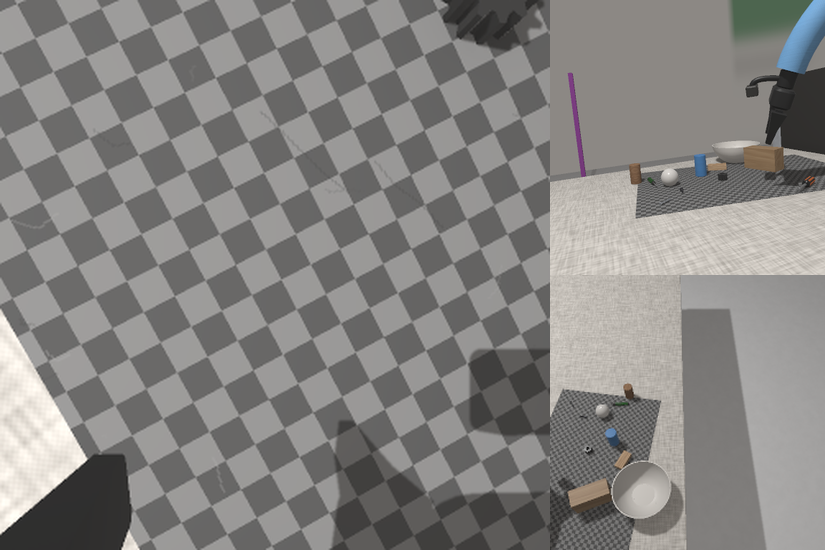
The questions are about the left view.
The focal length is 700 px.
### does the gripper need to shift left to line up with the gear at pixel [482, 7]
no

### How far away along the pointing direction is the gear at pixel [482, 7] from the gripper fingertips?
Close to 15.4 centimeters.

